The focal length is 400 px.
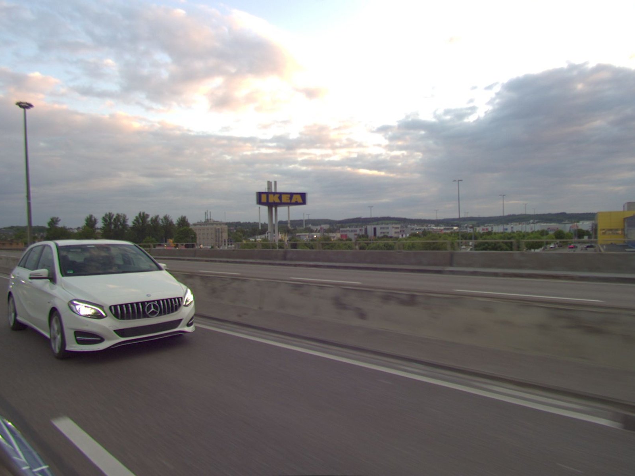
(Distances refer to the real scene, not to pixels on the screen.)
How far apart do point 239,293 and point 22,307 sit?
11.8ft

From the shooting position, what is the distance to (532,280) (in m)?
11.6

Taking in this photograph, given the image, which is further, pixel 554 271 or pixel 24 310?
pixel 554 271

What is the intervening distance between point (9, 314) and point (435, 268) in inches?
493

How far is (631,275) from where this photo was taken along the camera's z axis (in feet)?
35.3

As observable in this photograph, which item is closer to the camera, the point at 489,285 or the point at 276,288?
the point at 276,288

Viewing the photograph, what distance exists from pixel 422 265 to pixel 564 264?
16.0 feet

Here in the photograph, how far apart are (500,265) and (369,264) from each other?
549 centimetres

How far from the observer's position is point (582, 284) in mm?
10478

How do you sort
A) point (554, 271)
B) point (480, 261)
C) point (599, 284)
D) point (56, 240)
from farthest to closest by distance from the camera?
1. point (480, 261)
2. point (554, 271)
3. point (599, 284)
4. point (56, 240)

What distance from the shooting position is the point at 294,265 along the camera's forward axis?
1972 cm

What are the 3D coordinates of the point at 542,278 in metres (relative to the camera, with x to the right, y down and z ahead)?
(6.94, 1.22, 12.11)

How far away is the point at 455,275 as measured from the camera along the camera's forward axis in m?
14.0

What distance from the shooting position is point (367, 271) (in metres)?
16.5

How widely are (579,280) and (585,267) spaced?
2.74 feet

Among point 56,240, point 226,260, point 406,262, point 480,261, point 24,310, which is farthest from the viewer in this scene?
point 226,260

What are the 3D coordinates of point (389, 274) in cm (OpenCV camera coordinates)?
(269, 133, 1481)

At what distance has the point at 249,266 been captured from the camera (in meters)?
21.3

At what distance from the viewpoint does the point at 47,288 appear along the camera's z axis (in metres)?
5.97

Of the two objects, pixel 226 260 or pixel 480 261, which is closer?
pixel 480 261

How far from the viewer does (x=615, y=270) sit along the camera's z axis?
1151 cm

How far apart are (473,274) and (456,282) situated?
8.29ft

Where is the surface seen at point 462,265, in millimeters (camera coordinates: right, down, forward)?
(5375, 991, 14558)
